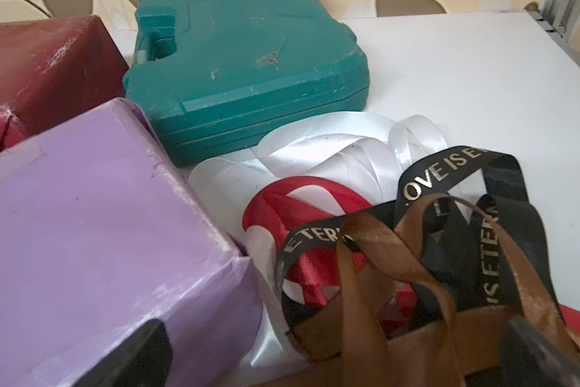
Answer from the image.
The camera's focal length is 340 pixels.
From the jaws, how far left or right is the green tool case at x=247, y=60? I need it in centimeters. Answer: 6.8 centimeters to the left
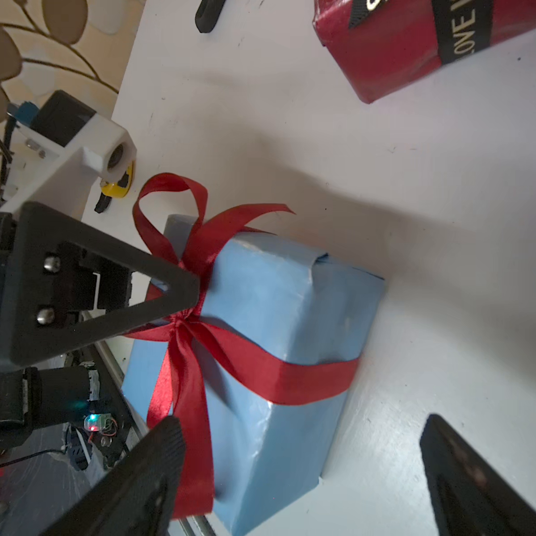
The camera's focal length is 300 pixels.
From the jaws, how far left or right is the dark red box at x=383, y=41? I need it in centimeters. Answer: 4.5 centimeters to the right
